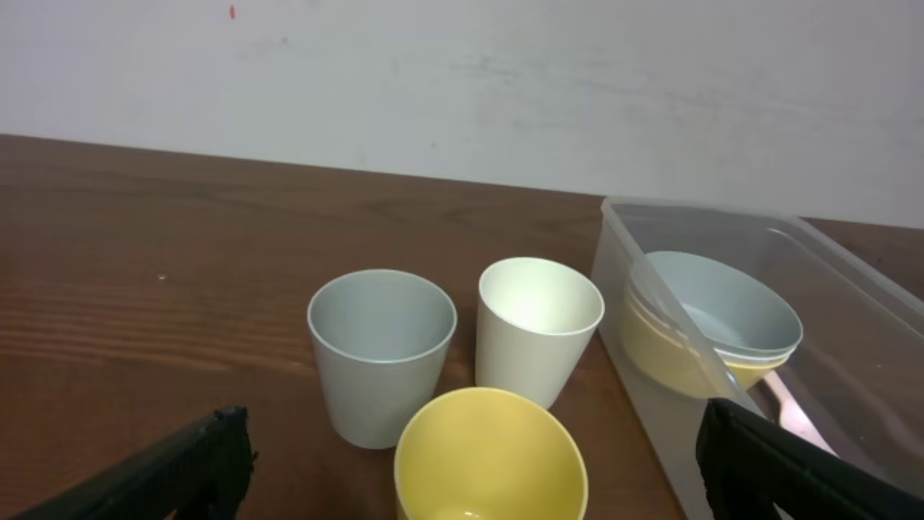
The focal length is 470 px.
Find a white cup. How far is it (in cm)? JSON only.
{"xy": [540, 305], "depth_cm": 32.2}
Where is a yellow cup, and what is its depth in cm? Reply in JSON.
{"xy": [488, 462], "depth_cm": 22.6}
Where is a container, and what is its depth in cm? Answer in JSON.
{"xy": [852, 373], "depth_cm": 33.6}
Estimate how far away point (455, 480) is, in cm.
22.9
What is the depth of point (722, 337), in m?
0.365
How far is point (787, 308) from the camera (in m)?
0.331
